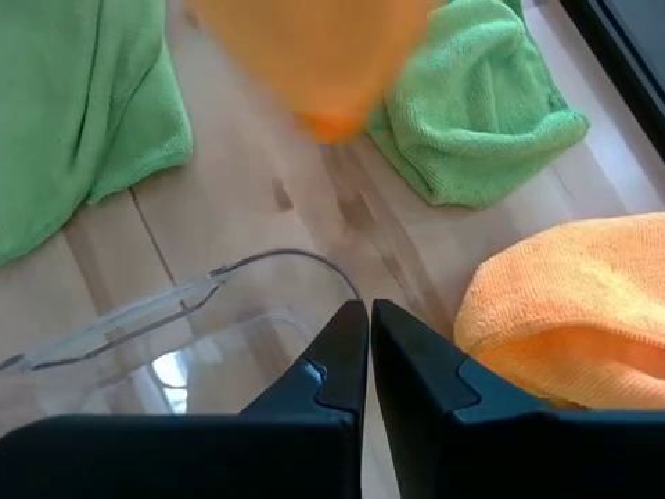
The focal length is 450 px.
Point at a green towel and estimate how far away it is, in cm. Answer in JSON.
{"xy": [474, 122], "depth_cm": 29.8}
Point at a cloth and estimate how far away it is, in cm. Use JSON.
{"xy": [604, 309], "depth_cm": 21.7}
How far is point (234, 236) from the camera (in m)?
0.280
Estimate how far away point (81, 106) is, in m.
0.260
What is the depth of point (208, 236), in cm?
27.8
